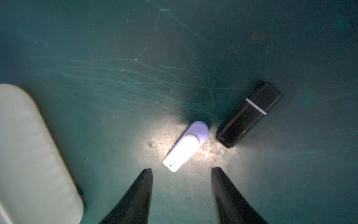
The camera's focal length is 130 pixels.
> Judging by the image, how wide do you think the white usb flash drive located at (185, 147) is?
2.0 cm
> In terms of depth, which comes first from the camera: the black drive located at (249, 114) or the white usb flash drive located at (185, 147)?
the black drive
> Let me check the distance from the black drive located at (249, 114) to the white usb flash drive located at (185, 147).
6.2 cm
